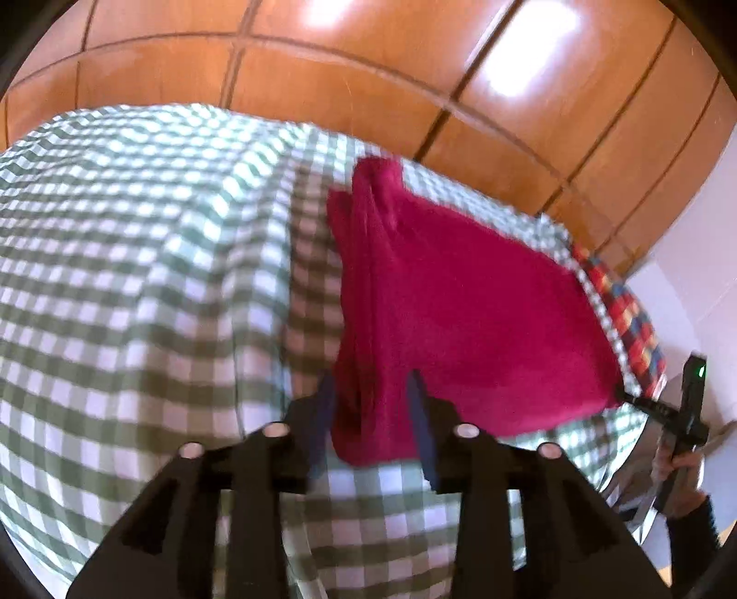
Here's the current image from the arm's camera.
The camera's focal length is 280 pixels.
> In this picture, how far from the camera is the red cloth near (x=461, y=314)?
The depth is 207 mm.
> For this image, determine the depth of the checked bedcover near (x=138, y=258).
I'd estimate 160 mm.
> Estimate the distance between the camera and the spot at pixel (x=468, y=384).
Estimated at 174 mm.
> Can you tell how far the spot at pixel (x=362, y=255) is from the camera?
Estimated at 186 mm.
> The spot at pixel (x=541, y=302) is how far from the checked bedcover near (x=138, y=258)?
Close to 372 mm.
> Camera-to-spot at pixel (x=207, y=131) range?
286 mm or so.
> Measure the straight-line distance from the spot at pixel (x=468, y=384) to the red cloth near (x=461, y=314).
It comes to 57 mm.
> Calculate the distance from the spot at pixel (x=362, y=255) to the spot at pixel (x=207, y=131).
My estimate is 317 mm.
